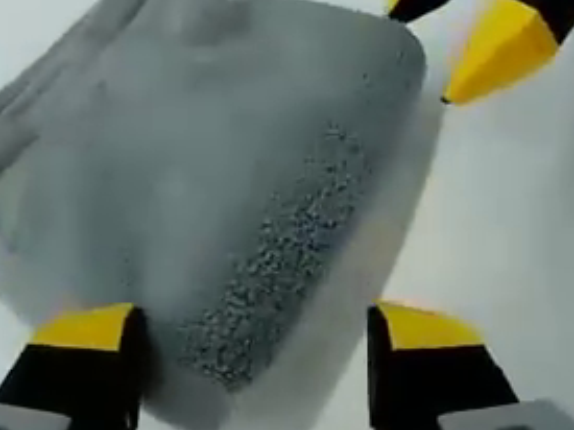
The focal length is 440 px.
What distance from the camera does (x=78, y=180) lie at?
0.155 meters

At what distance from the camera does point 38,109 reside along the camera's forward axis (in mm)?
181

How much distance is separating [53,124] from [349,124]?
0.421ft

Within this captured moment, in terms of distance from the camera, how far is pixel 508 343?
0.513ft

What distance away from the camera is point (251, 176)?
148 millimetres

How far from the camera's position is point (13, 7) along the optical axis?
0.300 metres

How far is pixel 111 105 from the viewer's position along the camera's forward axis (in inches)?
6.95

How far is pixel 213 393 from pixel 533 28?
15.6 cm

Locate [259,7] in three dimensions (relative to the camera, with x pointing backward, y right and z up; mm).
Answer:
(-195, -13, 98)

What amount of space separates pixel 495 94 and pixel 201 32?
16.2cm

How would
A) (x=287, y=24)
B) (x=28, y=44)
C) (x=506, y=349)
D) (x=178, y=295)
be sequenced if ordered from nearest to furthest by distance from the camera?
(x=178, y=295)
(x=506, y=349)
(x=287, y=24)
(x=28, y=44)

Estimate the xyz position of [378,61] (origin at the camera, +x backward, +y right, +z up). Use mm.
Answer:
(-172, 38, 62)

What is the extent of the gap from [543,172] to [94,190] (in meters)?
0.202

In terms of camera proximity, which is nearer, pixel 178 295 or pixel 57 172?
pixel 178 295

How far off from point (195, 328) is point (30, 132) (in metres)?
0.124

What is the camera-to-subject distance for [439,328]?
100 millimetres

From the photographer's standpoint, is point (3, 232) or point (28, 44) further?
point (28, 44)

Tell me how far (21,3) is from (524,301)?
41.6 centimetres

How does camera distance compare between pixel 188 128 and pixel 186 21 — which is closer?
pixel 188 128

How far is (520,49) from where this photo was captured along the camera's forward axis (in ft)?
0.446

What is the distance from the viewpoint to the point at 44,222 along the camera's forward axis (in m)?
0.146

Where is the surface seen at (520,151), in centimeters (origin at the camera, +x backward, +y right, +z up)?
(-20.1, 11.8, 2.7)

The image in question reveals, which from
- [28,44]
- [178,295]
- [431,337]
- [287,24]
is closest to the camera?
[431,337]
